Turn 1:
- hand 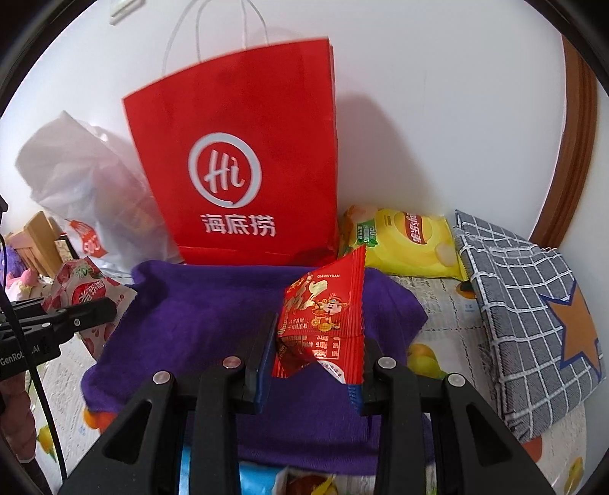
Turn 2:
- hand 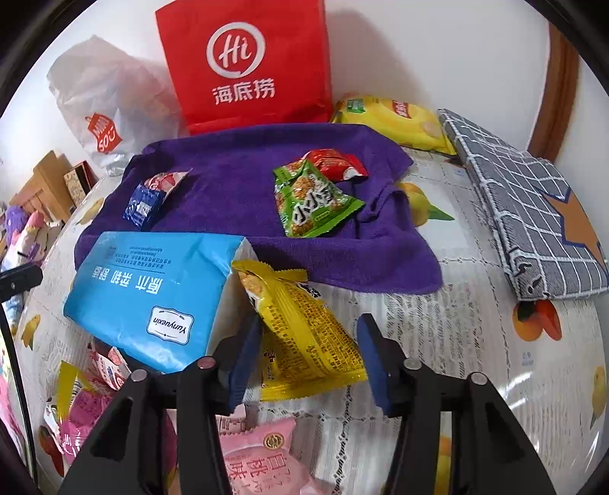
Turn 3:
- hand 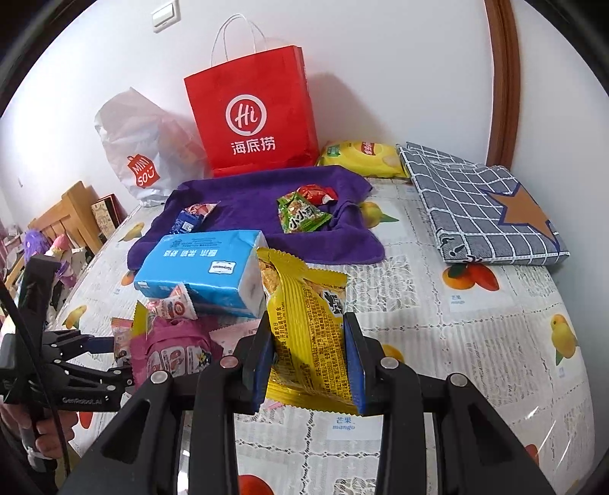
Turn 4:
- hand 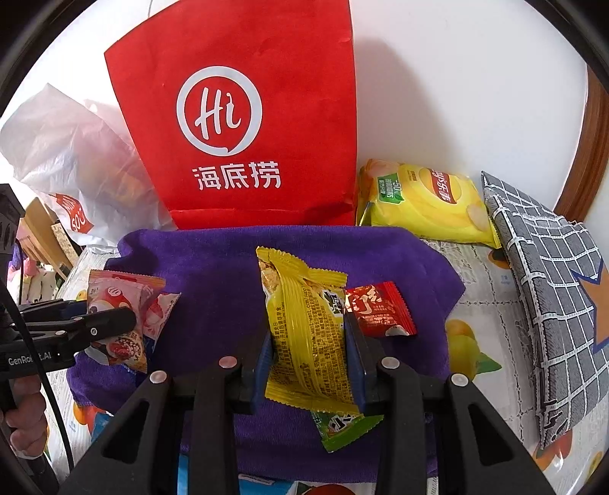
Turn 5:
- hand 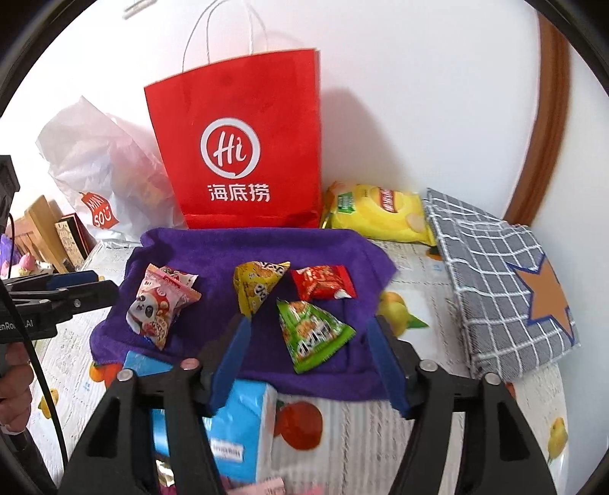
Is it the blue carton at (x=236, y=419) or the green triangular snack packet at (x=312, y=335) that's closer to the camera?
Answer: The blue carton
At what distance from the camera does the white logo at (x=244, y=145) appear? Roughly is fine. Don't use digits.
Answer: Two hundred fifty millimetres
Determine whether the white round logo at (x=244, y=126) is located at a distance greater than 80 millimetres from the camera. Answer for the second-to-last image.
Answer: Yes
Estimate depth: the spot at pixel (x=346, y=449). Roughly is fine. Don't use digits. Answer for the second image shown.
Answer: One hundred three millimetres
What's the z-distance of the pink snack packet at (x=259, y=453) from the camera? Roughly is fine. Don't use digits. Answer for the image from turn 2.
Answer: Eighty-seven millimetres
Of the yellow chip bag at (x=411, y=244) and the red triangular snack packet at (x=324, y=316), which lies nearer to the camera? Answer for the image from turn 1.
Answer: The red triangular snack packet
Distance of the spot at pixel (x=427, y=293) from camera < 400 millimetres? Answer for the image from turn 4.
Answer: Yes
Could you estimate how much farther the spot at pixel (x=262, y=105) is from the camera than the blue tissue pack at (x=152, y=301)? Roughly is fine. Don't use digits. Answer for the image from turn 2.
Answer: One hundred fifty-eight millimetres
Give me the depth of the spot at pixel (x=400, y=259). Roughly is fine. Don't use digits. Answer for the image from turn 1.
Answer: Two hundred seventy-eight millimetres
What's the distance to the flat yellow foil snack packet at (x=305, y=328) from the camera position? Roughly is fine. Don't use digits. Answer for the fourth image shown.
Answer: Ninety-eight millimetres
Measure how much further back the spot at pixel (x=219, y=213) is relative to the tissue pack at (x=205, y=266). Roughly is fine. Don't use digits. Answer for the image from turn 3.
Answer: One hundred seventy-eight millimetres
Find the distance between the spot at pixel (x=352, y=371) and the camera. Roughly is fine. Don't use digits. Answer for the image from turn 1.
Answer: Sixty-nine millimetres
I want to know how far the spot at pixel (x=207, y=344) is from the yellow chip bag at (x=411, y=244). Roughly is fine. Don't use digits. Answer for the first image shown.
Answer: Two hundred seventy-nine millimetres
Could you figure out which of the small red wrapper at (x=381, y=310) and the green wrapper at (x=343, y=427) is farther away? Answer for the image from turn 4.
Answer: The small red wrapper
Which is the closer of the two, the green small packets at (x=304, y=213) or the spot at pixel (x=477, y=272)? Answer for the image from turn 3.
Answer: The spot at pixel (x=477, y=272)
